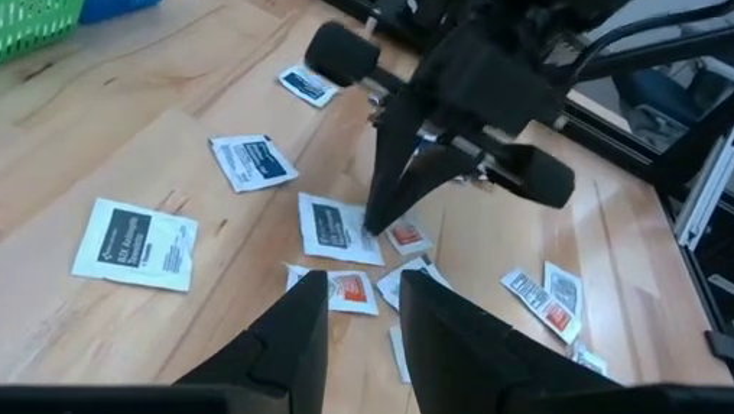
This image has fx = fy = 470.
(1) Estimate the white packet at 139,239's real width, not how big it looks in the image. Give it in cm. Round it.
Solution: 6
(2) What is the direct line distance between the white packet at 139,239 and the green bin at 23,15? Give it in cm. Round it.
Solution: 16
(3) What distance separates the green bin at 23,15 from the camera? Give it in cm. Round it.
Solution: 28
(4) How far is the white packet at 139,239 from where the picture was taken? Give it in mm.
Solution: 254
